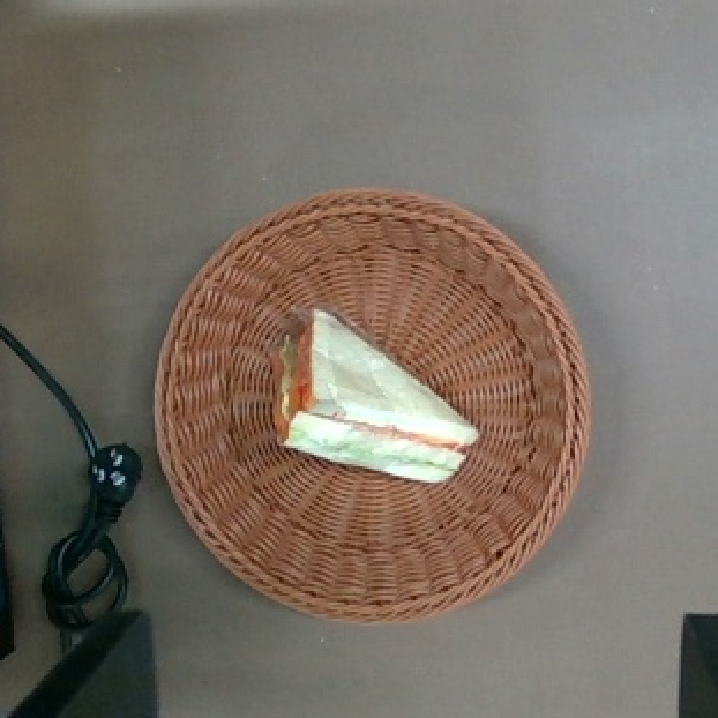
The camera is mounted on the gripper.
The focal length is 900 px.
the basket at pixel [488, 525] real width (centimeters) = 29
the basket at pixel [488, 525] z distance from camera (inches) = 25
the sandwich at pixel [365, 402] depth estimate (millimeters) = 545
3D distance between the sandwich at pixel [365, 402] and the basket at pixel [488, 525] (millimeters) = 148
